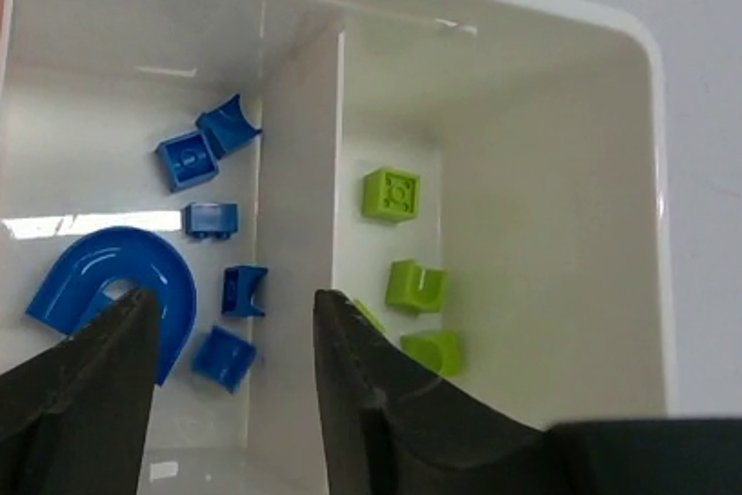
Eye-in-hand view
Input: Suppose the gripper picks items starting from the bottom of the frame and working up. Which of the blue lego at (242, 279) or the small blue plastic brick at (226, 357) does it pick first?
[A] the small blue plastic brick
[B] the blue lego
Output: A
Input: Suppose the image is a map with north at the bottom. Is the small yellow-green plastic cube at (388, 188) north of the small blue plastic brick at (226, 357)?
[A] yes
[B] no
Output: B
Input: Which side of the small yellow-green plastic cube at (388, 188), left or right from the camera's view, can a gripper come in from sideways with no risk of bumping the blue lego at (242, 279)?
[A] left
[B] right
Output: B
Input: If I'm facing the camera, should I look to my right or left of the small blue plastic brick at (226, 357) to find the small yellow-green plastic cube at (388, 188)?
[A] right
[B] left
Output: B
